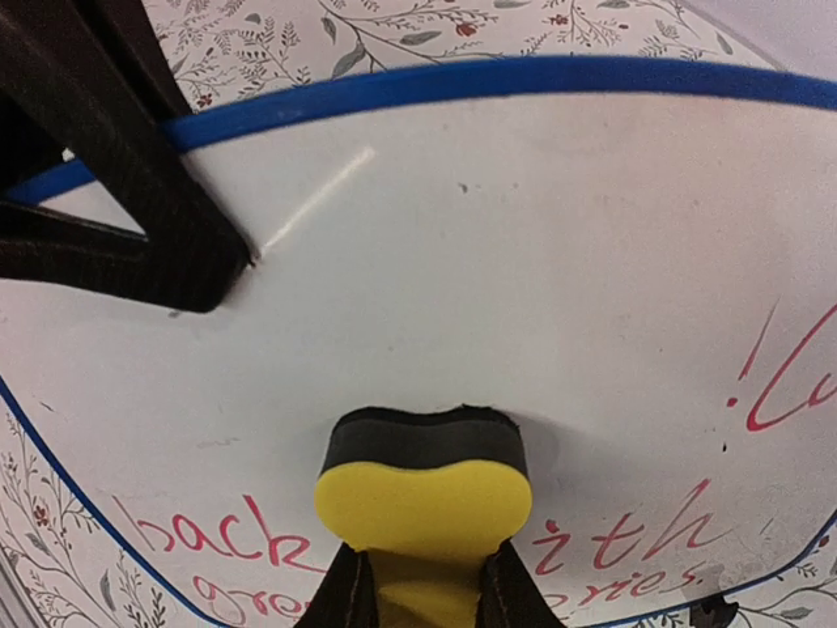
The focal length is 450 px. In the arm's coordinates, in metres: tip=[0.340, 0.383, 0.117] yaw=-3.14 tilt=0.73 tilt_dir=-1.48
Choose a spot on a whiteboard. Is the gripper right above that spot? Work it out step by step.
Whiteboard: at (603, 267)
Spot straight below the gripper: (426, 540)
Offset right in the image ≈ 0.033 m
Offset up in the image ≈ 0.049 m
Image right, in the arm's axes = (cos(yaw), sin(yaw)) = (cos(-3.14), sin(-3.14)) = (-1.000, -0.002)
Image up, in the arm's axes = (-sin(yaw), cos(yaw)) = (0.002, -1.000)
Move = offset right × image right + offset up × image up = 0.033 × (-1.000, -0.002) + 0.049 × (0.002, -1.000) = (-0.033, -0.049) m
New position = tip + move = (0.340, 0.383) + (-0.033, -0.049) = (0.307, 0.334) m
Distance to move = √((-0.033)² + (-0.049)²) = 0.059 m
Lined up (within 0.02 m)? 0.059 ≥ 0.02, so no
